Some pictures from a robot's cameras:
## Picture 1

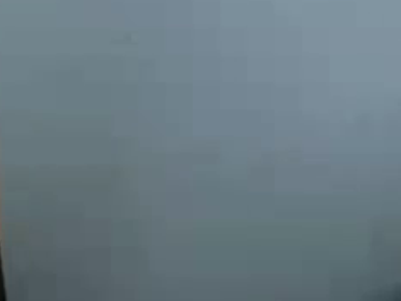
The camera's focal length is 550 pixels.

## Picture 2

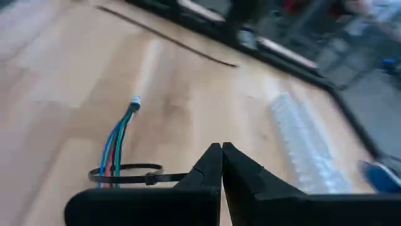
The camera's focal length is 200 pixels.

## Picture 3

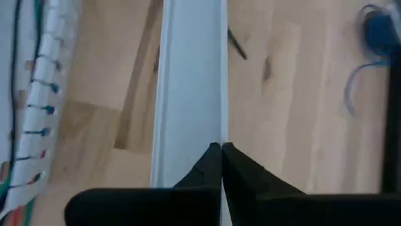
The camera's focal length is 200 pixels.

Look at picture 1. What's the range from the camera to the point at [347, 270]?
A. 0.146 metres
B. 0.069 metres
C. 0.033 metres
B
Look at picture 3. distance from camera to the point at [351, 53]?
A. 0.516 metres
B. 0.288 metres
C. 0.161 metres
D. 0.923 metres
B
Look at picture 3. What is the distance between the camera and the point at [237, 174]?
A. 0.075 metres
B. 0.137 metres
A
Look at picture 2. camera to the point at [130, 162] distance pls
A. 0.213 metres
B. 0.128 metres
A
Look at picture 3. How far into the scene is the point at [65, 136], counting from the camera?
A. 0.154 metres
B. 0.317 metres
A
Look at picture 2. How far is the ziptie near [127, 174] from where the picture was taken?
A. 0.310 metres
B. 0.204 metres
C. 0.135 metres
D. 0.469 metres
B
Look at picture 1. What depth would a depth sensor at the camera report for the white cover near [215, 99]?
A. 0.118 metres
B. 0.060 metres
B
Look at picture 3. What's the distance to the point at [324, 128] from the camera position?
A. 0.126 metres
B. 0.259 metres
B
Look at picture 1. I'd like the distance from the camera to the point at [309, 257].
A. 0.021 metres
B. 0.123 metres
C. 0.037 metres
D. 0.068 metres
D
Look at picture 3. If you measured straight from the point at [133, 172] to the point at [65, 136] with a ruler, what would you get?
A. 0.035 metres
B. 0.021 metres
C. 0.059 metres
C
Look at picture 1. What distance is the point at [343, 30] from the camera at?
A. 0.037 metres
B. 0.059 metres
B
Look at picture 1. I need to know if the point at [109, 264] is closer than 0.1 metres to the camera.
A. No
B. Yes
B
